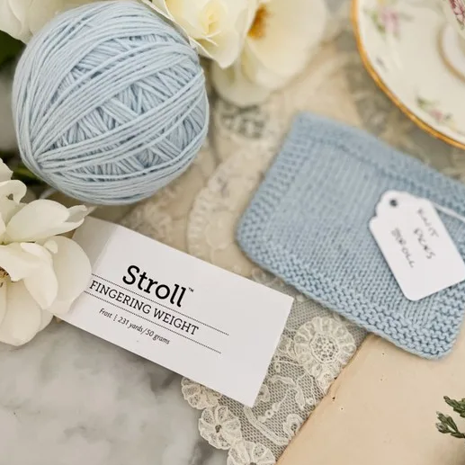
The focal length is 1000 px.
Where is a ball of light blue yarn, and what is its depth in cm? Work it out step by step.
Pixel: (110, 103)
Opposite edges: (102, 202), (117, 1)
Size in pixels = sqrt((117 - 102)**2 + (202 - 1)**2) = 202 px
True size ~ 7.4 cm
Distance from the camera = focal length * true size / size in pixels = 1000 * 7.4 / 202 = 36.6 cm
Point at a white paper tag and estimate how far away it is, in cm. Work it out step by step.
Pixel: (179, 309)
Opposite edges: (75, 239), (271, 356)
Size in pixels = sqrt((271 - 75)**2 + (356 - 239)**2) = 228 px
True size ~ 8.9 cm
Distance from the camera = focal length * true size / size in pixels = 1000 * 8.9 / 228 = 39.0 cm
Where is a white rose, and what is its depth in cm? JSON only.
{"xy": [268, 12], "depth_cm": 43.0}
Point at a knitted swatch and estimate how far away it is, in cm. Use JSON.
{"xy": [342, 241], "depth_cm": 41.7}
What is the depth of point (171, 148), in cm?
37.4
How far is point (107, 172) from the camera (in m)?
0.370
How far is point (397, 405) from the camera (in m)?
0.391
